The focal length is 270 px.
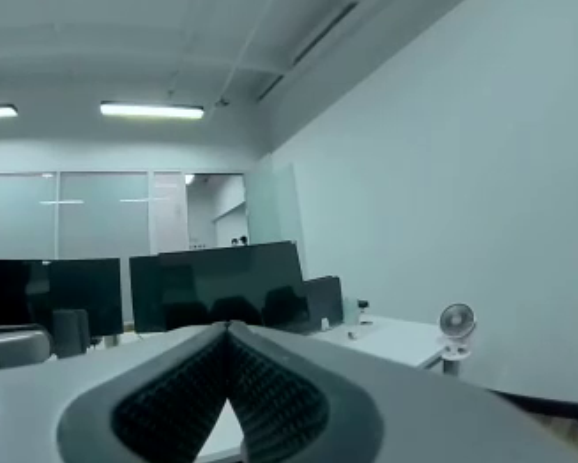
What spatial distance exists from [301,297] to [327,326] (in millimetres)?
279

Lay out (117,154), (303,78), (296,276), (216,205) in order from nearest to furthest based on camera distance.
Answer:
(296,276) < (117,154) < (303,78) < (216,205)

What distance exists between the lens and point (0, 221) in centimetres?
199.3

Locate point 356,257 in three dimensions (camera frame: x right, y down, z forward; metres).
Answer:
(0.597, 0.231, 2.416)

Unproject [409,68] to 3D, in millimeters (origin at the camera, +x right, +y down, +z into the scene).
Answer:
(945, -1169, 1738)

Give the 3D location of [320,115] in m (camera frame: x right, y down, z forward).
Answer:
(0.367, -1.203, 2.669)

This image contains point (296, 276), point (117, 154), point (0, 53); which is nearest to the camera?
point (296, 276)

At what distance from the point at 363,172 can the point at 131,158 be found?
9.035 feet

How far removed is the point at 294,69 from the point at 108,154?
8.802ft

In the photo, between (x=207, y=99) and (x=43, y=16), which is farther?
(x=207, y=99)

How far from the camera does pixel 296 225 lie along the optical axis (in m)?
3.126

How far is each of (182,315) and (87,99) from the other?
137.04 inches

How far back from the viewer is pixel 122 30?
199.9 centimetres

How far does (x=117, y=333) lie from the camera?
3.399 ft

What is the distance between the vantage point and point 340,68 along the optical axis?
2.547 meters

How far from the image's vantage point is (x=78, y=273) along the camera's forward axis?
977 mm

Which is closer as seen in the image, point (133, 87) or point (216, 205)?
point (133, 87)

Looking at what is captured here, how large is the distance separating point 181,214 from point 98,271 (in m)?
2.293

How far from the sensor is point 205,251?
1.004m

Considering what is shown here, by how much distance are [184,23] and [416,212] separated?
9.464 feet

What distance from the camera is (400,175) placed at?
1.960 metres

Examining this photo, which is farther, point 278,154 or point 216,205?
point 216,205

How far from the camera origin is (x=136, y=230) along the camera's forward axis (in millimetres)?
2904
